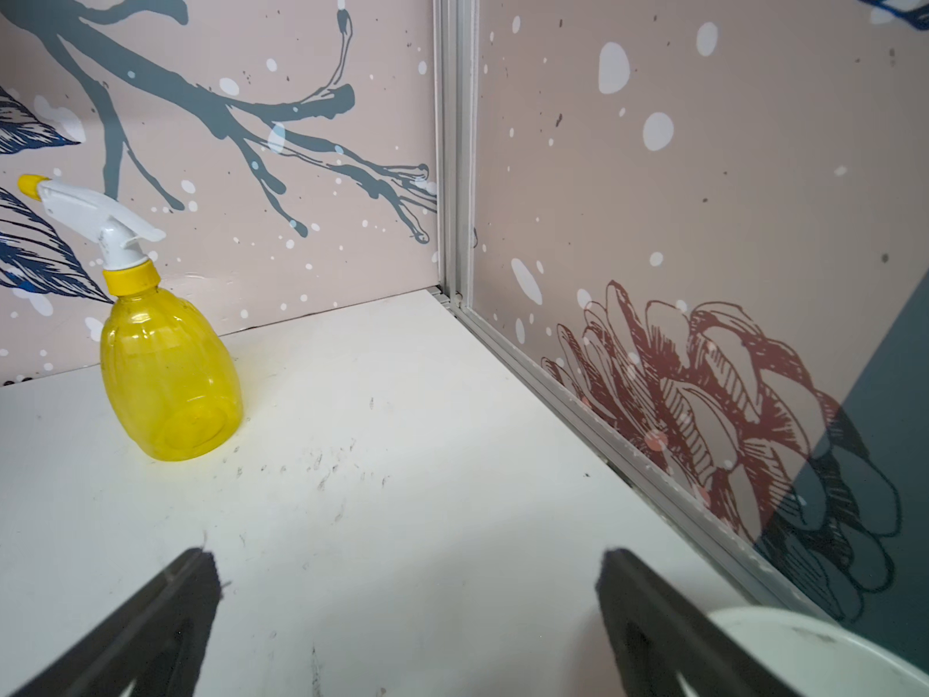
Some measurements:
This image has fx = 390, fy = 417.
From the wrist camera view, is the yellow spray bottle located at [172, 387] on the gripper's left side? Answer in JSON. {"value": true}
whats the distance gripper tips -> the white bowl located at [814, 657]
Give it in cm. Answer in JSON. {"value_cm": 16.8}
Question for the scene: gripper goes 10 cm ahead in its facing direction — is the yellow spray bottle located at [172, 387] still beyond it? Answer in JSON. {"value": true}
